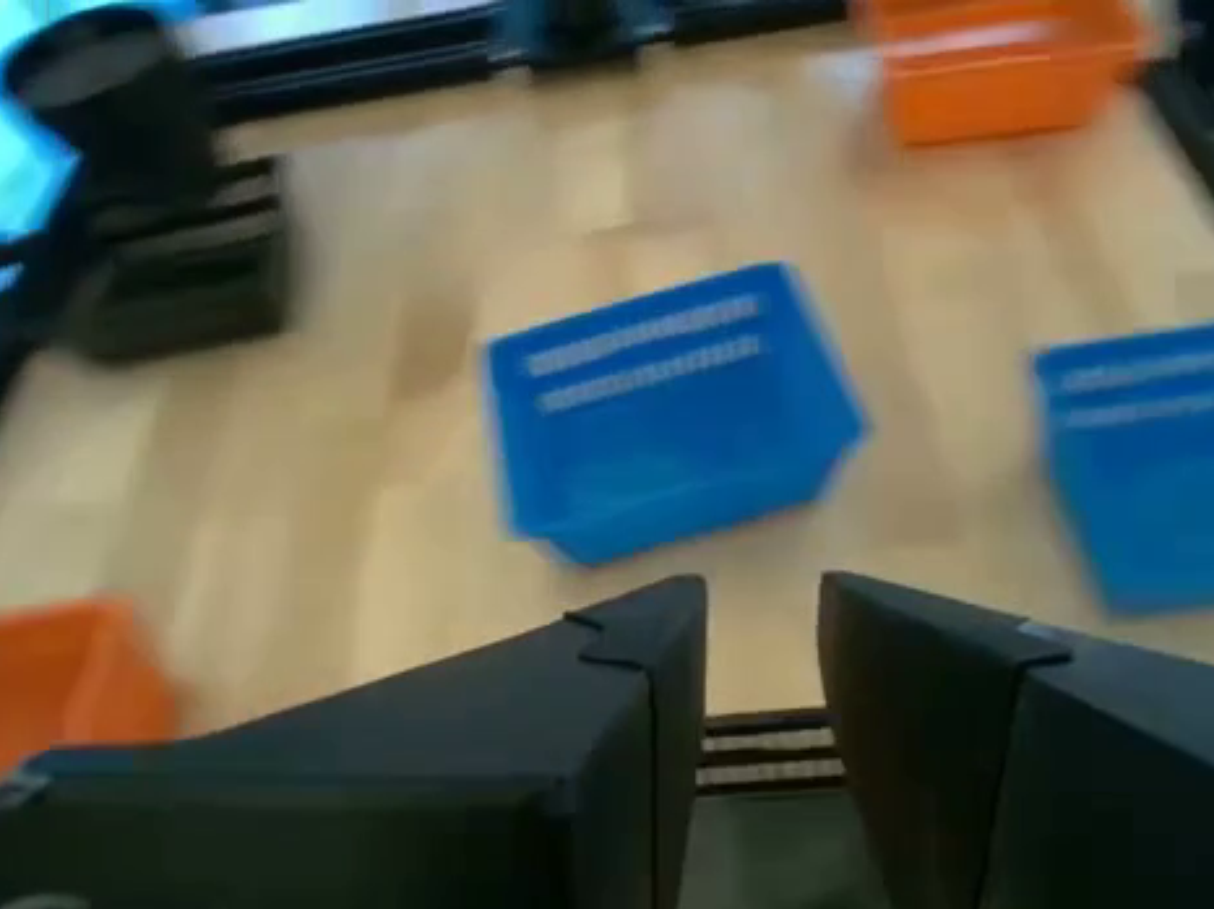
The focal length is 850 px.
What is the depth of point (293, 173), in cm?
62.5
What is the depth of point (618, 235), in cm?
53.8
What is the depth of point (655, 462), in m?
0.426
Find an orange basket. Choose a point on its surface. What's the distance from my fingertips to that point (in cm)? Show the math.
Where the fingertips would meet: at (759, 624), depth ≈ 11.0 cm
Orange basket: at (1001, 66), depth ≈ 51.4 cm
Forward = object depth − fingertip depth = 51.4 − 11.0 = 40.4 cm
Right of the fingertips ≈ 18.7 cm
Down from the fingertips ≈ -27.1 cm
Distance = √(forward² + right² + down²) = √(40.4² + 18.7² + (-27.1)²) = 52.1 cm
